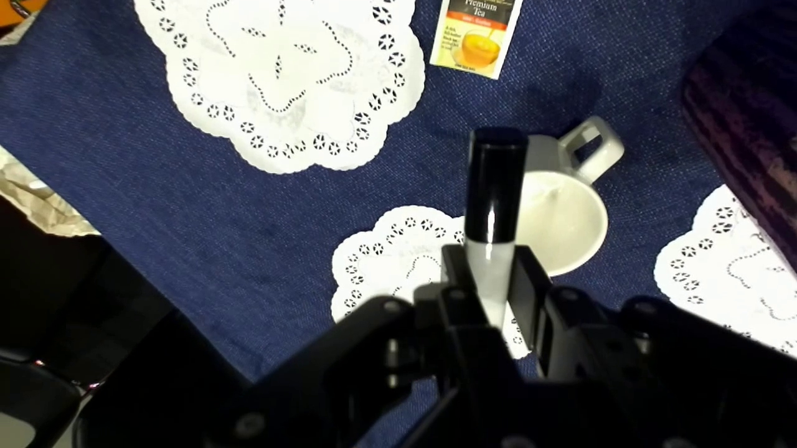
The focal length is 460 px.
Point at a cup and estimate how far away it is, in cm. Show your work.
Location: (594, 214)
Opposite edges: (554, 276), (580, 123)
Apparent size = √((580 − 554)² + (276 − 123)²) = 155 px
Actual size ≈ 12.0 cm
Depth = focal length × actual size / apparent size = 460 × 12.0 / 155 = 35.6 cm
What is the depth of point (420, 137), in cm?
41.0
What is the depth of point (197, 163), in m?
0.469
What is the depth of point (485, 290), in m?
0.161
